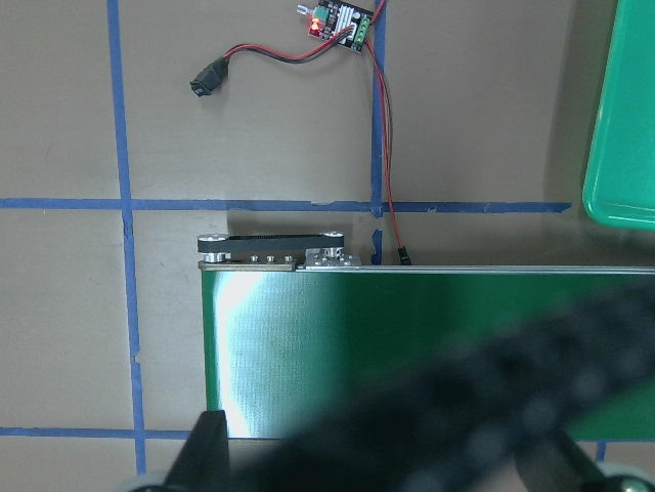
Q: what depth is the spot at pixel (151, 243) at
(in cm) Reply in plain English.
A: As far as I can tell, the spot at pixel (151, 243) is 46.0 centimeters from the camera.
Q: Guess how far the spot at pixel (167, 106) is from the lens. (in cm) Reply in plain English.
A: In camera coordinates, the spot at pixel (167, 106) has a depth of 43.8 centimeters.
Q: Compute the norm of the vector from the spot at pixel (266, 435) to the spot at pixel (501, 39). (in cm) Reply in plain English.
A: The estimated distance from the spot at pixel (501, 39) to the spot at pixel (266, 435) is 40.8 centimeters.
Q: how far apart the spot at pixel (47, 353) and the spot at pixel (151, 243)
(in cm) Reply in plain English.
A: The actual distance between the spot at pixel (47, 353) and the spot at pixel (151, 243) is close to 16.0 centimeters.
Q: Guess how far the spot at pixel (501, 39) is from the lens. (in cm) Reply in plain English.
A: The spot at pixel (501, 39) lies at roughly 42.7 centimeters from the camera.
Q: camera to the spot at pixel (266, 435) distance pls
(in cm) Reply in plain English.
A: The spot at pixel (266, 435) lies at roughly 41.2 centimeters from the camera.
